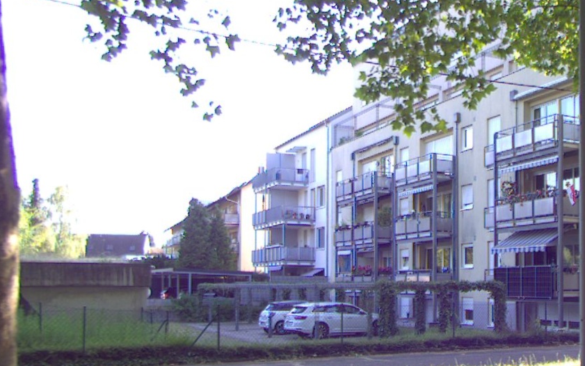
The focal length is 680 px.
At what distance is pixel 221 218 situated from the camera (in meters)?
64.0

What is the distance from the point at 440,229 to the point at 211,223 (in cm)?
3410

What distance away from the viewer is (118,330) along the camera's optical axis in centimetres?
1600

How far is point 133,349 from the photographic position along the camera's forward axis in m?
13.6

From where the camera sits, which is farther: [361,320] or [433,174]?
[433,174]

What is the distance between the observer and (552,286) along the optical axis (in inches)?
946

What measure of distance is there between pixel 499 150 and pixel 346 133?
21.3 metres

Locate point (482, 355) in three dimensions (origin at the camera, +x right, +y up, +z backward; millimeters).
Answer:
(3929, -3426, -13568)

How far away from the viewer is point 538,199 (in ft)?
82.3

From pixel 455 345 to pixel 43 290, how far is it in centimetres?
1018

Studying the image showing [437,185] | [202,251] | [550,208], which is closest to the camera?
[550,208]

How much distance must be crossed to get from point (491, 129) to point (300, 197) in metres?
25.5

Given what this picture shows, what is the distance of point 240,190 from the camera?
223 feet

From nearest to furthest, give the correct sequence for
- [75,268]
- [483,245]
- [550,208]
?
[75,268]
[550,208]
[483,245]

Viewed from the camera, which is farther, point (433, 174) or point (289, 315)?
point (433, 174)

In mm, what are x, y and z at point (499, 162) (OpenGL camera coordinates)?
(9172, 951, -29768)

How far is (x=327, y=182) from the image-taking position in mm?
47683

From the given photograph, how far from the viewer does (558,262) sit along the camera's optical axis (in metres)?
24.1

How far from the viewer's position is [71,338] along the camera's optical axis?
13.3 metres

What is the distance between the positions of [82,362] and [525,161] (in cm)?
1898

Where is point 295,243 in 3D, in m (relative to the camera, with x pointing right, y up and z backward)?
(0.29, -4.12, -49.11)

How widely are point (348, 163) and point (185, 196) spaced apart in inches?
897

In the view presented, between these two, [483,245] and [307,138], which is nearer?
[483,245]
